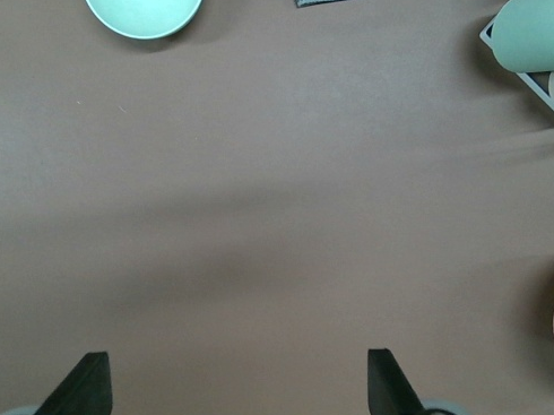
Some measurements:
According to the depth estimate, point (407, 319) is 554mm from the camera.
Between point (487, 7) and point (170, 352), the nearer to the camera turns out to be point (487, 7).
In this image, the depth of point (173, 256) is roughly 551mm.
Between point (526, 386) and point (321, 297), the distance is 286mm.
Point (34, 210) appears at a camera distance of 547mm.
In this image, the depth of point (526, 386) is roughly 564mm.
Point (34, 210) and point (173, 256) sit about 186mm from each other.
